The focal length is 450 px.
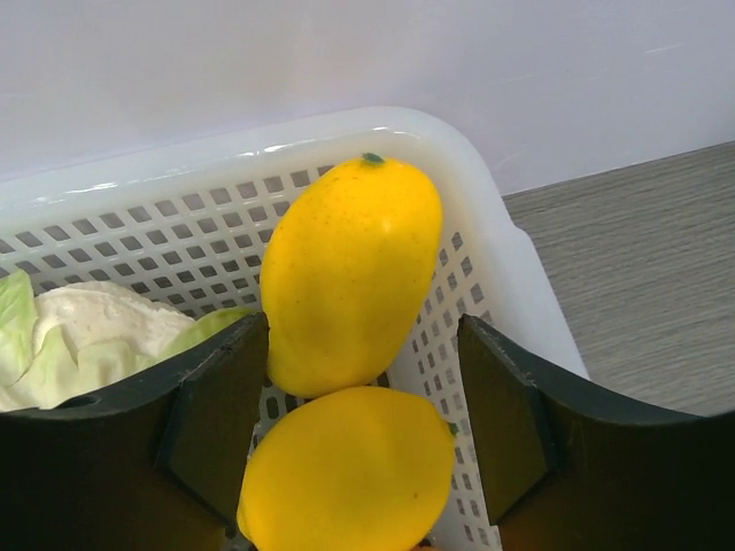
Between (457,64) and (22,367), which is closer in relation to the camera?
(22,367)

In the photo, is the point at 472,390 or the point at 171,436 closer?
the point at 171,436

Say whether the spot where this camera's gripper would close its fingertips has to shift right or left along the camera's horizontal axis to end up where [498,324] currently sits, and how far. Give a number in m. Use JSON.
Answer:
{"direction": "right", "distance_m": 0.044}

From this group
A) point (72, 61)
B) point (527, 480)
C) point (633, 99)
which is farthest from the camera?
point (633, 99)

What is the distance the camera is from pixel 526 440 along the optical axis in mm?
88

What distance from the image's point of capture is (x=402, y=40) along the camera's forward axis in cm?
15.4

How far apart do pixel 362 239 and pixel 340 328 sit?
0.04 m

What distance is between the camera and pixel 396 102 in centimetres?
18.2

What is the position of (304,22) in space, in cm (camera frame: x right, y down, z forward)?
(-2.0, -7.9, 13.9)

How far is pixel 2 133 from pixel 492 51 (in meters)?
0.17

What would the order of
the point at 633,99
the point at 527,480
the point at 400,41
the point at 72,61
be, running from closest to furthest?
the point at 527,480, the point at 72,61, the point at 400,41, the point at 633,99

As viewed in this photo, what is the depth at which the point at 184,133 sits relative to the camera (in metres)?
0.17

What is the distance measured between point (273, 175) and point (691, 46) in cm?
18.9

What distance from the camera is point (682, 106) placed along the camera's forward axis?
9.30 inches

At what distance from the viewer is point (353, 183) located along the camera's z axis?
138 mm

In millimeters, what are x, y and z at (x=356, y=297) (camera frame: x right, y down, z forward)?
(-4, 7, 145)

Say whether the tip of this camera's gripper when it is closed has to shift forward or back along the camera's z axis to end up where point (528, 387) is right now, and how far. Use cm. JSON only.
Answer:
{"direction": "back", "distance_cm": 6.2}

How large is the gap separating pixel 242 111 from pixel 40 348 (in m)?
0.10

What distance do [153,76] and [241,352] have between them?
0.09 meters

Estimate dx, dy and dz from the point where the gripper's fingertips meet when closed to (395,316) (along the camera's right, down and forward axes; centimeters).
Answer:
(1.2, -0.4, 0.7)

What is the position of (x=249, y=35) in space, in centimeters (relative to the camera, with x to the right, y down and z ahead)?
(-3.7, -7.4, 13.8)

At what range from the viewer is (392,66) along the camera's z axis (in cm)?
16.4

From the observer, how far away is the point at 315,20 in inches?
5.47

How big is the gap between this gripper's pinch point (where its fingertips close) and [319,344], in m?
0.02

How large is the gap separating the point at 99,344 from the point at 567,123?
0.749 ft

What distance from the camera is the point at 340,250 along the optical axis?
13.7 cm

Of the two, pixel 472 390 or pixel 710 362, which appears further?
pixel 710 362
